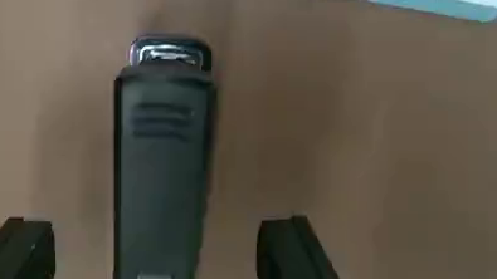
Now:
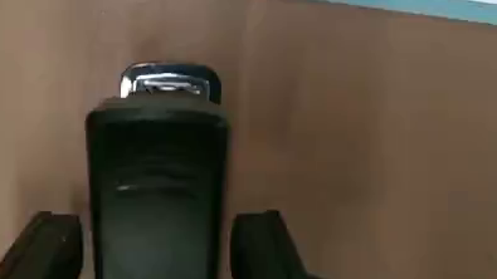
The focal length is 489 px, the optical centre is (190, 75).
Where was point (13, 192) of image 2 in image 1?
[38, 140]
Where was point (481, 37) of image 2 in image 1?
[428, 24]
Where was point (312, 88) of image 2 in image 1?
[288, 61]
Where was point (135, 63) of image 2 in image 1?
[142, 35]
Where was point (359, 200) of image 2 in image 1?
[322, 154]
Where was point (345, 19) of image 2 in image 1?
[318, 5]
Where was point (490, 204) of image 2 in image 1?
[427, 160]
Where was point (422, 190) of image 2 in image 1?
[373, 147]
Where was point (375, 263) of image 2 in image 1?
[333, 204]
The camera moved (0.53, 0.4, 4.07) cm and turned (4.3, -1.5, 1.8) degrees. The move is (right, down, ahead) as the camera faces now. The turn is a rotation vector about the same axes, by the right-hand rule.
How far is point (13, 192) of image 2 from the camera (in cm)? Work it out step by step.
Match in image 1: (38, 140)
Lens distortion: small
Corrected for the turn = (38, 140) rotated by (-4.3, 1.5, -1.8) degrees = (53, 182)
Shift in x = 53 - 13 = 40 px
Pixels from centre = 53 - 190 = -137 px
Depth = (focal length * move right - pixels from centre * move ahead) / shift = (489 * 0.53 - (-137) * 4.07) / 40 = (259.17 - (-557.59)) / 40 = 816.76 / 40 = 20.4 cm
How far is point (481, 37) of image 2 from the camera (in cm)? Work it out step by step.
Match in image 1: (428, 24)
Lens distortion: small
Corrected for the turn = (428, 24) rotated by (-4.3, 1.5, -1.8) degrees = (441, 53)
Shift in x = 441 - 481 = -40 px
Pixels from centre = 441 - 190 = 251 px
Depth = (focal length * move right - pixels from centre * move ahead) / shift = (489 * 0.53 - 251 * 4.07) / (-40) = (259.17 - 1021.57) / (-40) = -762.4 / (-40) = 19.1 cm
